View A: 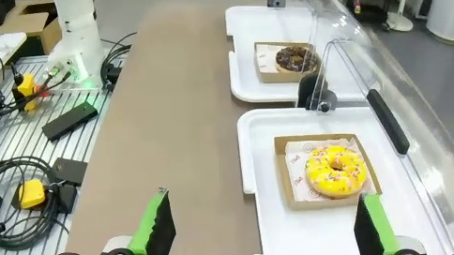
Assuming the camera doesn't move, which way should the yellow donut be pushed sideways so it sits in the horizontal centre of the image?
Left

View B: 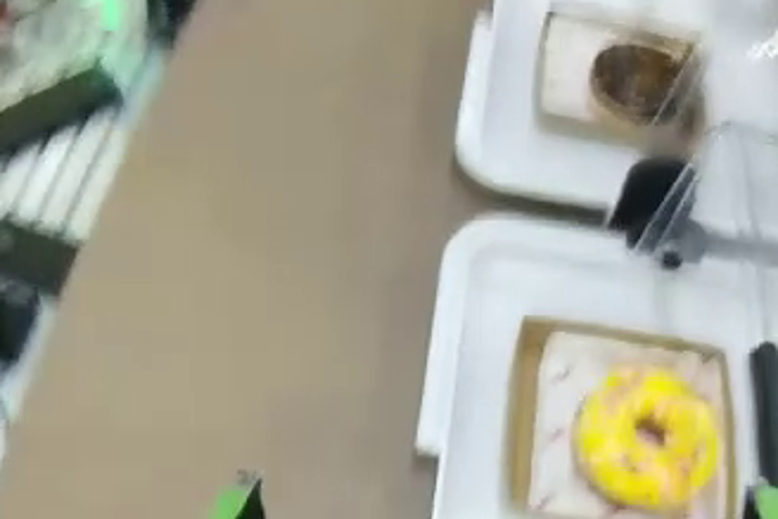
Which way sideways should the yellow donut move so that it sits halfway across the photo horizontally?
Left

